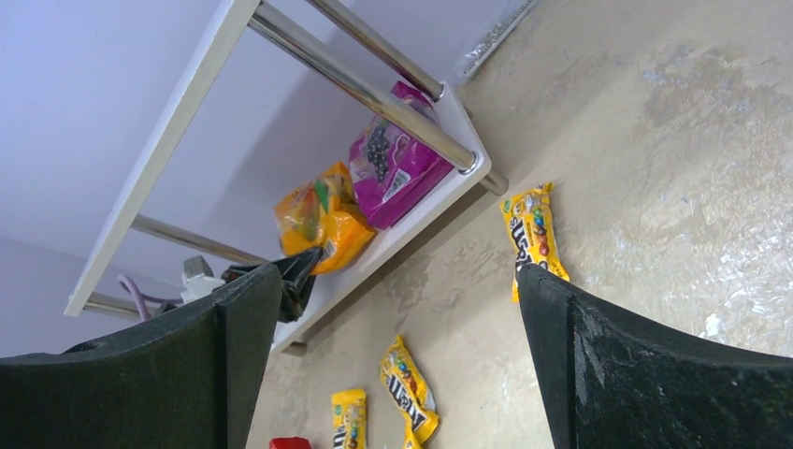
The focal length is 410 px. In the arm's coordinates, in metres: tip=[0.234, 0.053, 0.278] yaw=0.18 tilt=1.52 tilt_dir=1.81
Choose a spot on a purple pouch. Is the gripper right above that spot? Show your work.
Purple pouch: at (397, 168)
Spot straight below the gripper: (667, 389)
Offset right in the picture ≈ -0.174 m
Offset up in the picture ≈ 0.266 m
Picture right, in the arm's axes = (cos(yaw), sin(yaw)) = (cos(0.18), sin(0.18)) = (0.984, 0.179)
Picture up, in the arm's axes = (-sin(yaw), cos(yaw)) = (-0.179, 0.984)
Move = offset right × picture right + offset up × picture up = -0.174 × (0.984, 0.179) + 0.266 × (-0.179, 0.984) = (-0.219, 0.231) m
Goal = tip + move = (0.234, 0.053) + (-0.219, 0.231) = (0.015, 0.284) m
Length of the move = √((-0.219)² + 0.231²) = 0.318 m
Lined up (within 0.02 m)? 0.318 ≥ 0.02, so no
